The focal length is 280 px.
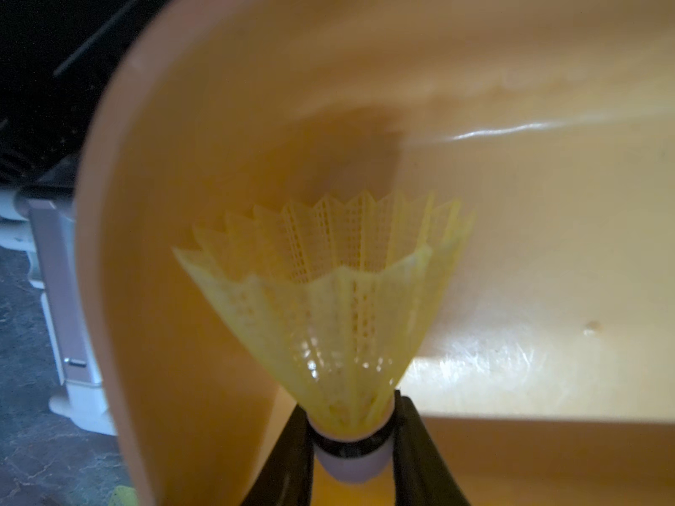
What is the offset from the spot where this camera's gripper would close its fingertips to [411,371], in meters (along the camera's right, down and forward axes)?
(0.024, -0.006, 0.016)

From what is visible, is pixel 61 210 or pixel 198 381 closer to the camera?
pixel 198 381

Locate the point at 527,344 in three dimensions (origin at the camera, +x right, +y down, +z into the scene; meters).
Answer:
(0.069, 0.031, 0.100)

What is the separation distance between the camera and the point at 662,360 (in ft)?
0.299

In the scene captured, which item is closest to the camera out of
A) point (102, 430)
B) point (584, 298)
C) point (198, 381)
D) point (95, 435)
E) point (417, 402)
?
point (198, 381)

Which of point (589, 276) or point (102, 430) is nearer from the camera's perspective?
point (589, 276)

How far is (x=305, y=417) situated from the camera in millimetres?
81

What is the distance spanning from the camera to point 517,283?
9.5 cm

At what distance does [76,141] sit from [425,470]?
0.160 metres

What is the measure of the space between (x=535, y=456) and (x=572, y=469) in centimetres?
1.4

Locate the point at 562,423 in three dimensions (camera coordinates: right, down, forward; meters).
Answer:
(0.086, 0.061, 0.104)

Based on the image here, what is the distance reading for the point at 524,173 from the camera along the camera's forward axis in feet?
0.284

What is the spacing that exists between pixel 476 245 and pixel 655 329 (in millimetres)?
65

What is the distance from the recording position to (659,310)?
0.288 ft

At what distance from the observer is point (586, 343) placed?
95mm

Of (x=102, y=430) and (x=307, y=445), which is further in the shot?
(x=102, y=430)

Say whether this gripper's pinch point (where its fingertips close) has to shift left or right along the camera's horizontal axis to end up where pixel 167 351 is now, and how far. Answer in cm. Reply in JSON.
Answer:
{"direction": "left", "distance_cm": 4.2}

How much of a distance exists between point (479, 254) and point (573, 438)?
7.9cm

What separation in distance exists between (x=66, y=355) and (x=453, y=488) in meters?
0.141

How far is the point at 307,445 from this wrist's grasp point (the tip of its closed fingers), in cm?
2.3

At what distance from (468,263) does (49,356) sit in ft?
0.686

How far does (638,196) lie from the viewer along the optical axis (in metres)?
0.081

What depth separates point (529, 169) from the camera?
8.6cm

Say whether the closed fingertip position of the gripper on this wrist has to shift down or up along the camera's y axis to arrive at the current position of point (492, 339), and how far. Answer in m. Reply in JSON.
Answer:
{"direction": "up", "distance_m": 0.020}

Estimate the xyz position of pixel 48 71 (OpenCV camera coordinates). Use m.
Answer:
(-0.082, -0.048, 0.085)

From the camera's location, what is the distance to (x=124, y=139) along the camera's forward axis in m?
0.044

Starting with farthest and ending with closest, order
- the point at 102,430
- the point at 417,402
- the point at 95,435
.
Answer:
the point at 95,435 > the point at 102,430 > the point at 417,402
